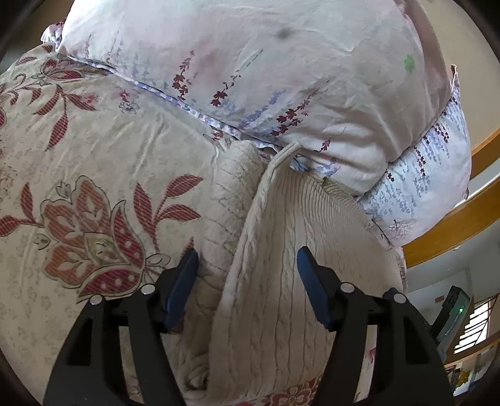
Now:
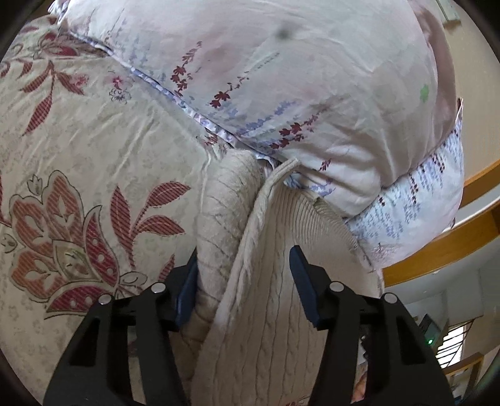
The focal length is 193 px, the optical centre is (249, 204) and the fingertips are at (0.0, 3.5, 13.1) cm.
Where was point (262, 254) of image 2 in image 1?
[272, 229]
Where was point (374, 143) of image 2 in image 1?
[369, 118]
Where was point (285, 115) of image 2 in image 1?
[279, 103]
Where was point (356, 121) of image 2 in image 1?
[346, 99]
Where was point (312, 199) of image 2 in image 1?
[319, 179]
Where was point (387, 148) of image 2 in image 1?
[383, 121]
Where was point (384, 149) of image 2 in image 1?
[380, 123]
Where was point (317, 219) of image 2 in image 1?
[327, 198]
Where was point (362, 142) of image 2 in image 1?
[356, 119]
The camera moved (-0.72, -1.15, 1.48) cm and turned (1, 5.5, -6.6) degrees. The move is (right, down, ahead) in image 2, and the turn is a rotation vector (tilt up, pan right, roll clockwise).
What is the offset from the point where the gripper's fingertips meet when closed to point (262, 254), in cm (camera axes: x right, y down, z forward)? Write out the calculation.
In image 1: (272, 229)
Lens distortion: small
Without the rotation = (272, 229) rotated by (-1, -5.5, 6.6) degrees = (250, 234)
Shift in y = 234 - 254 = -20 px
Pixels from centre = 234 - 204 = 30 px
Depth = (focal length * move down - pixels from centre * move ahead) / shift = (193 * (-1.15) - 30 * 1.48) / (-20) = (-221.95 - 44.4) / (-20) = -266.35 / (-20) = 13.3 cm
Right of the camera = (x - centre x) * depth / focal length = (262 - 249) * 13.3 / 193 = 0.9 cm
Down from the camera = (y - centre y) * depth / focal length = (254 - 204) * 13.3 / 193 = 3.4 cm
From the fingertips = (right, down, depth) - fingertips = (0.9, 3.4, 13.3) - (0.0, 3.5, 13.1) = (0.9, -0.1, 0.2) cm
Is that point where the fingertips would close? yes
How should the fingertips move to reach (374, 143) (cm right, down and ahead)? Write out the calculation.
In image 1: (369, 118)
Lens distortion: too large to triangulate
Estimated depth ~ 15.9 cm
Right of the camera ~ 12.9 cm
Down from the camera ~ -6.2 cm
From the fingertips = (right, down, depth) - fingertips = (12.9, -6.2, 15.9) - (0.0, 3.5, 13.1) = (12.9, -9.7, 2.8) cm
Is that point where the fingertips would close? no
